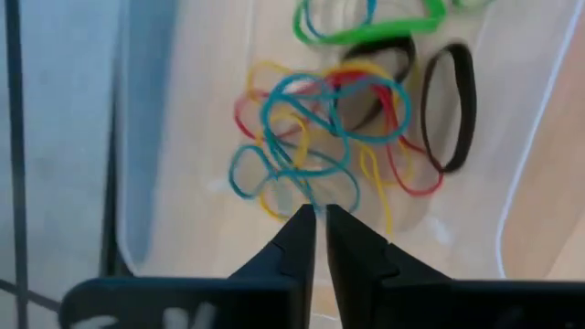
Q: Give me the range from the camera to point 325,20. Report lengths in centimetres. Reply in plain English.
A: Point 325,20 appears at a camera distance of 14.9 cm.
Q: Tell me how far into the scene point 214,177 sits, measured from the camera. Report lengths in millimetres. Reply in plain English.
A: Looking through the camera, point 214,177 is about 186 mm away.
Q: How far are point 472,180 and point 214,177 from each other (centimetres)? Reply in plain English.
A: The 3D distance between point 472,180 and point 214,177 comes to 14.6 cm.
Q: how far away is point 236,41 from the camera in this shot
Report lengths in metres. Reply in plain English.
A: Relative to the camera, point 236,41 sits at a depth of 0.162 m.
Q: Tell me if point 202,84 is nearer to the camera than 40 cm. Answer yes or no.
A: yes
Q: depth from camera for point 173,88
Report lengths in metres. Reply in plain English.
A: The estimated depth of point 173,88 from the camera is 0.178 m.
